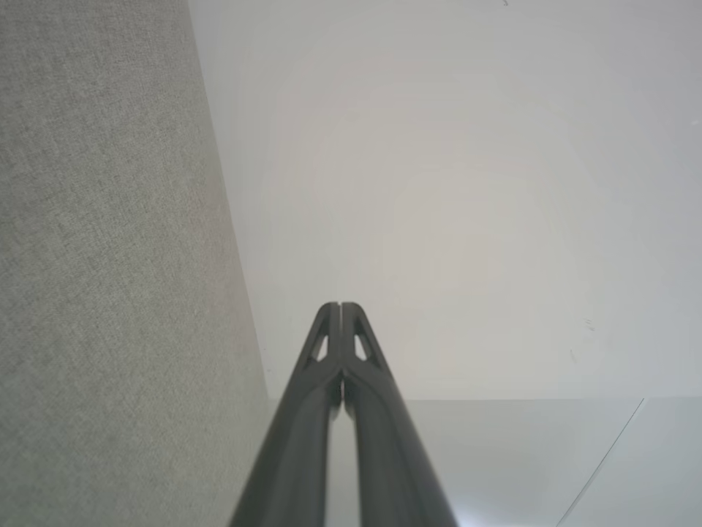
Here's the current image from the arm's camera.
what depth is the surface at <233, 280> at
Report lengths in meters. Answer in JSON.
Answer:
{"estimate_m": 0.403}
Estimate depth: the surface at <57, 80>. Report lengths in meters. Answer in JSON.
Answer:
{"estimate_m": 0.158}
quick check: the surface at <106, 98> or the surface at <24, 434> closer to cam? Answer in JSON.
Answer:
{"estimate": "surface at <24, 434>"}
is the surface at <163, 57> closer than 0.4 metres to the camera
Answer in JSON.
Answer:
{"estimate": true}
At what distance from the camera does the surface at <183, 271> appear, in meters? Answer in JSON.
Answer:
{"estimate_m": 0.278}
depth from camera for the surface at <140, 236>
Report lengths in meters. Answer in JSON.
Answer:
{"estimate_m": 0.220}
